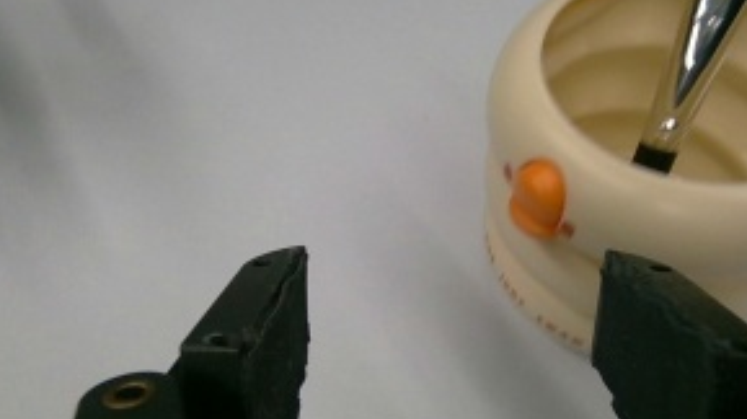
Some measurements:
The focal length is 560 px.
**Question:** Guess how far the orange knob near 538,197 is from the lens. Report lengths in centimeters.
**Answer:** 13.9cm

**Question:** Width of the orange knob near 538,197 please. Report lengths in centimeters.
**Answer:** 1.4cm

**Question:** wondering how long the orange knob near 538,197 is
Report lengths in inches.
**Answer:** 0.8in

